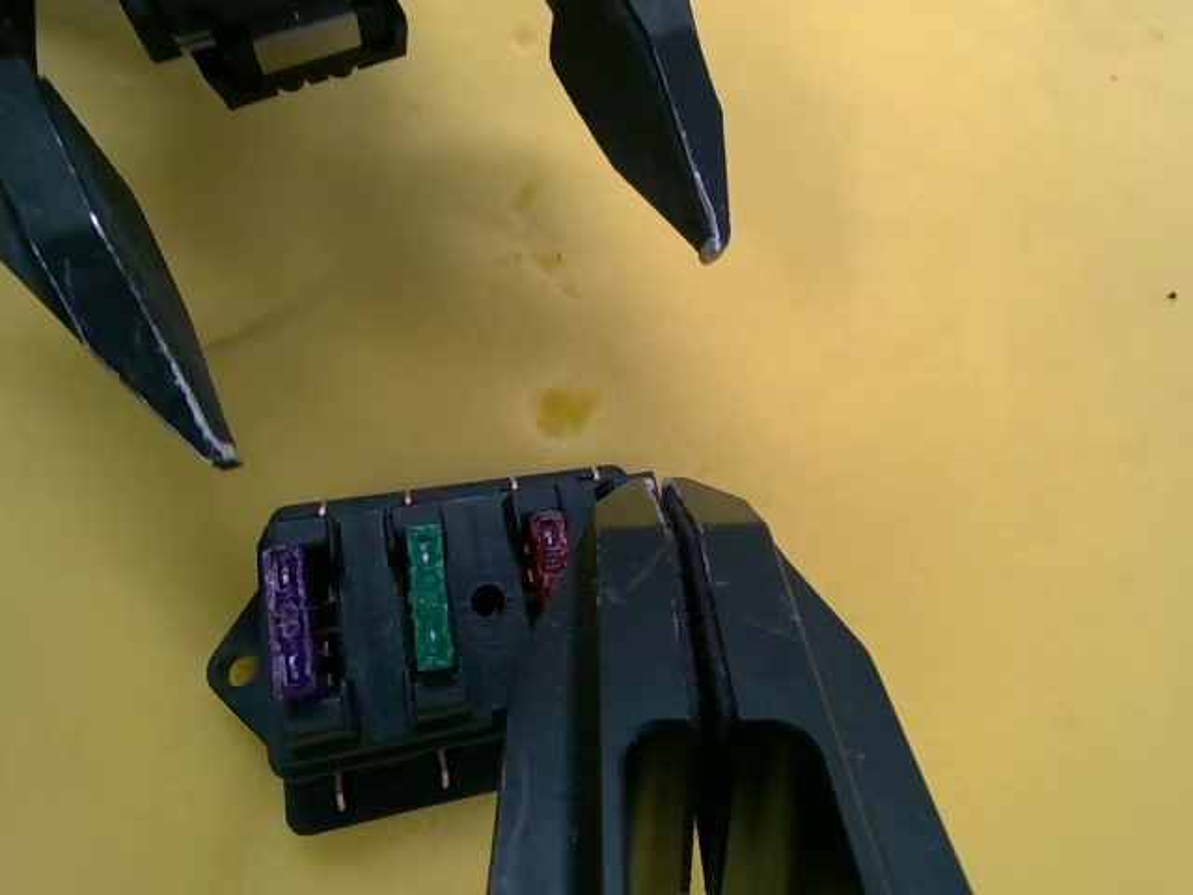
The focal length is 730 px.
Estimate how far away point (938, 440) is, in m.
0.159
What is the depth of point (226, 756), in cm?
11.9
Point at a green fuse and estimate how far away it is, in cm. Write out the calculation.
Location: (424, 539)
Endpoints: (423, 524), (436, 669)
Size in pixels = √((436 − 423)² + (669 − 524)²) = 146 px
Physical size ≈ 2.3 cm
Depth = focal length × physical size / size in pixels = 730 × 2.3 / 146 = 11.5 cm
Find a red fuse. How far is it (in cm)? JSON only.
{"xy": [548, 526], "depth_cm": 12.3}
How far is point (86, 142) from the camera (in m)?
0.105
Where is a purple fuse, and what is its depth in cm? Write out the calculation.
Location: (284, 567)
Endpoints: (282, 546), (297, 700)
Size in pixels = √((297 − 282)² + (700 − 546)²) = 155 px
Physical size ≈ 2.3 cm
Depth = focal length × physical size / size in pixels = 730 × 2.3 / 155 = 10.8 cm
